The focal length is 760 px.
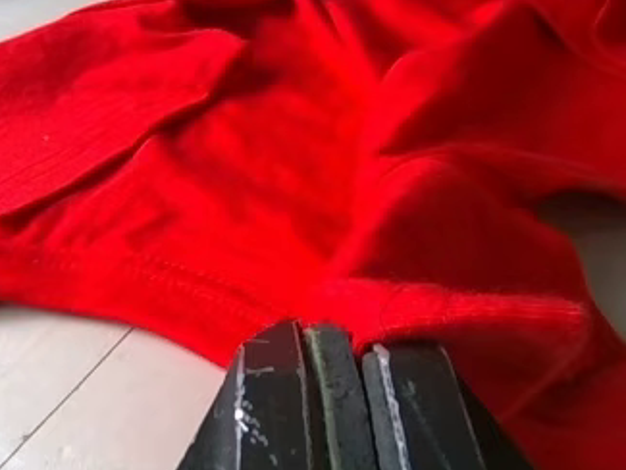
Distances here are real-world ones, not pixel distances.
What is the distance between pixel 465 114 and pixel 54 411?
0.147 metres

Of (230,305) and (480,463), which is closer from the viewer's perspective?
(480,463)

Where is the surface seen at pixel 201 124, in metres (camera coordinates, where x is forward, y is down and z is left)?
(0.255, -0.037, 0.038)

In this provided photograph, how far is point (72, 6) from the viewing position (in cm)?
33.6

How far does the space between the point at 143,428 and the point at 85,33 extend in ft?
0.565

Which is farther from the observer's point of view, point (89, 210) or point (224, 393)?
point (89, 210)

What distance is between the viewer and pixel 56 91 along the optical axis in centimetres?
27.0

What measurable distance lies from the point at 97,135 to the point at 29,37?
0.059 metres

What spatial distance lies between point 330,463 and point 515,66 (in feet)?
0.718

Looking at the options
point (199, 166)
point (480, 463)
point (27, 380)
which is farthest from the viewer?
point (199, 166)

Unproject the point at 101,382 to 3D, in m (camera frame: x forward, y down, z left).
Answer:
(0.180, 0.036, 0.052)

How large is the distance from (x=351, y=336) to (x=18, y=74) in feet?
0.752

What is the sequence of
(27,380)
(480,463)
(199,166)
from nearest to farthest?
(480,463), (27,380), (199,166)

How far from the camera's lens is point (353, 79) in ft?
0.892

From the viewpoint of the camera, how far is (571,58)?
279 millimetres

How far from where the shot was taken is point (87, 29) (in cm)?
28.5

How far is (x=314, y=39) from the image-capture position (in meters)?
0.300

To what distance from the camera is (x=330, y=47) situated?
0.291m

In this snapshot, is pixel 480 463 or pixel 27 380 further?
pixel 27 380

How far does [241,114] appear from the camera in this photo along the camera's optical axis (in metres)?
0.259

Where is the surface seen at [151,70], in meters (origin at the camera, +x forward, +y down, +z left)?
(0.278, -0.060, 0.060)

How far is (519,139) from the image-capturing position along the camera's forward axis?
0.782 feet

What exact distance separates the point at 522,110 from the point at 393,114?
5.1cm
